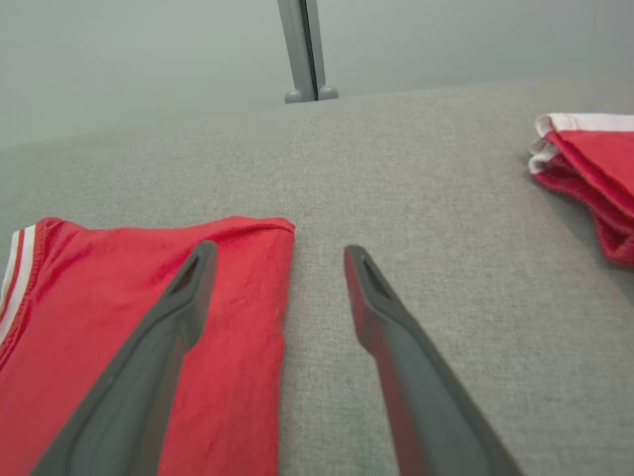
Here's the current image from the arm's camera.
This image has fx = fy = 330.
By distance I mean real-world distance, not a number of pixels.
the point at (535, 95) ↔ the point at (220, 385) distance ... 379 mm.
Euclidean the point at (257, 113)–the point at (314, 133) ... 107 mm.
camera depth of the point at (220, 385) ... 154 mm.
